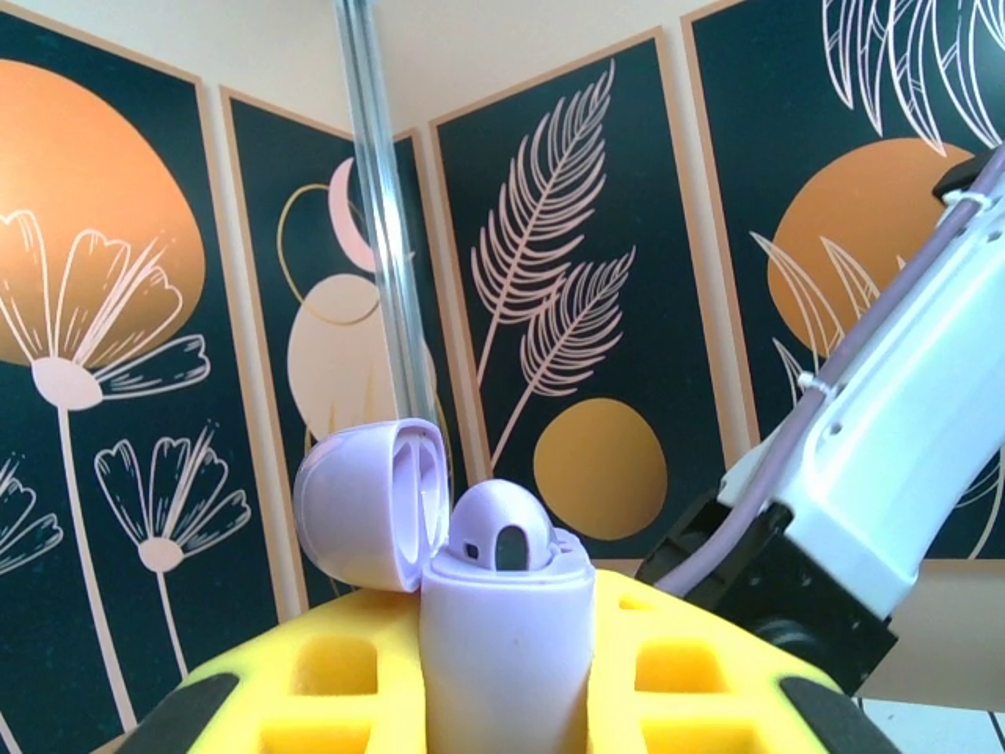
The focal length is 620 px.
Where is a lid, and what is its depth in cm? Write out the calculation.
Location: (371, 487)
Edges: (372, 424), (372, 586)
Span in pixels = 586 - 424 = 162 px
True span ≈ 1.9 cm
Depth = focal length × true span / span in pixels = 620 × 1.9 / 162 = 7.3 cm
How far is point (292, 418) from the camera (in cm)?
72.1
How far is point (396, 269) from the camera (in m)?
0.885
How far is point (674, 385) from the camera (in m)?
0.733
